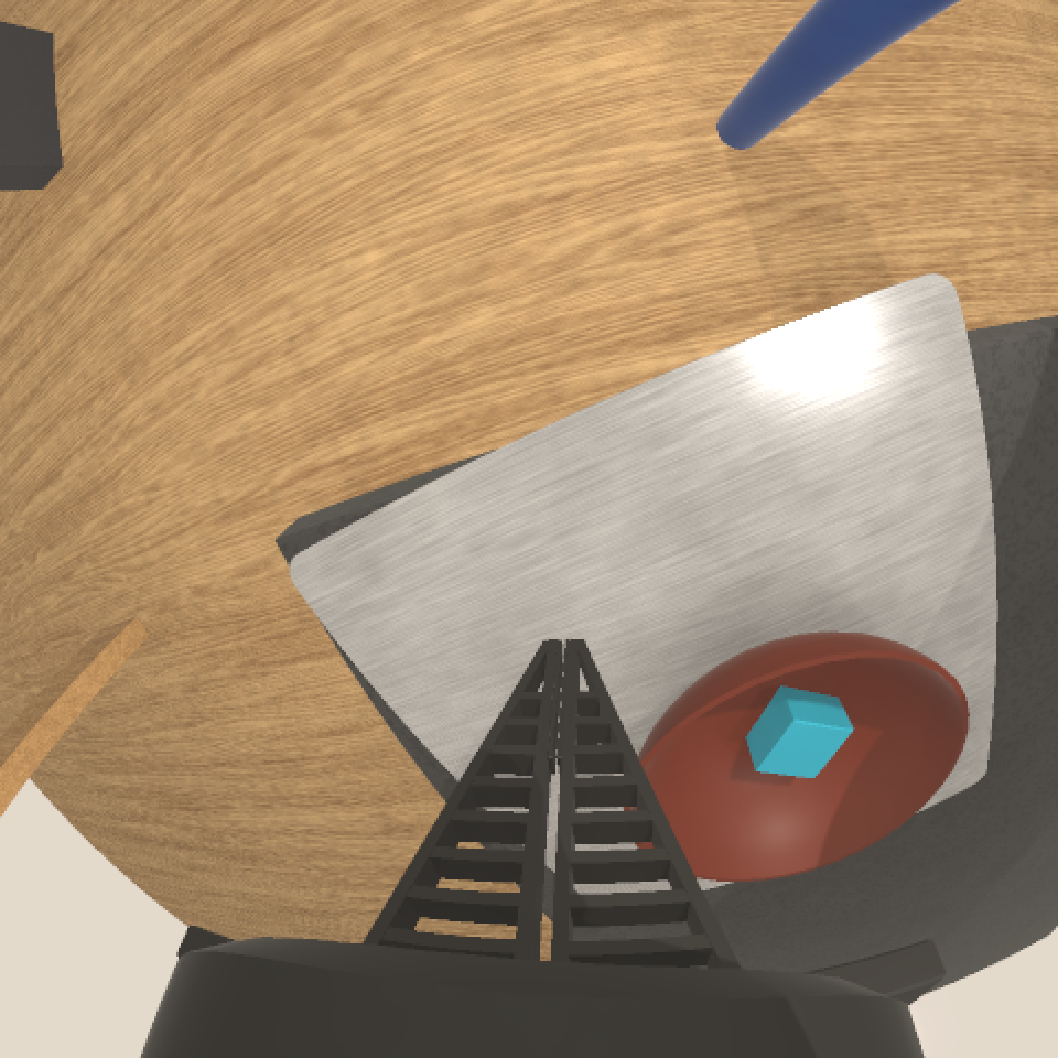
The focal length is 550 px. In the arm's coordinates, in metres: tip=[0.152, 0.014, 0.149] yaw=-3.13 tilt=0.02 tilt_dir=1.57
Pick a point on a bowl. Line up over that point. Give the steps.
Bowl: pixel (794, 812)
Where the gripper would land: (577, 488)
Gap right in the image ≈ 0.111 m
Gap up in the image ≈ -0.187 m
Image right, in the arm's axes = (cos(yaw), sin(yaw)) = (cos(-3.13), sin(-3.13)) = (-1.000, -0.012)
Image up, in the arm's axes = (-sin(yaw), cos(yaw)) = (0.012, -1.000)
Move = gap right · image right + gap up · image up = 0.111 · (-1.000, -0.012) + (-0.187) · (0.012, -1.000) = (-0.113, 0.186) m
New position = tip + move = (0.152, 0.014) + (-0.113, 0.186) = (0.039, 0.200) m
Length of the move = √((-0.113)² + 0.186²) = 0.218 m
Already lined up (within 0.02 m)? 0.218 ≥ 0.02, so no
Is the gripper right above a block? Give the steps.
Block: pixel (799, 732)
Where the gripper would land: (577, 488)
Gap right in the image ≈ 0.097 m
Gap up in the image ≈ -0.111 m
Image right, in the arm's axes = (cos(yaw), sin(yaw)) = (cos(-3.13), sin(-3.13)) = (-1.000, -0.012)
Image up, in the arm's axes = (-sin(yaw), cos(yaw)) = (0.012, -1.000)
Move = gap right · image right + gap up · image up = 0.097 · (-1.000, -0.012) + (-0.111) · (0.012, -1.000) = (-0.098, 0.110) m
New position = tip + move = (0.152, 0.014) + (-0.098, 0.110) = (0.054, 0.124) m
Length of the move = √((-0.098)² + 0.110²) = 0.147 m
Lined up (within 0.02 m)? 0.147 ≥ 0.02, so no
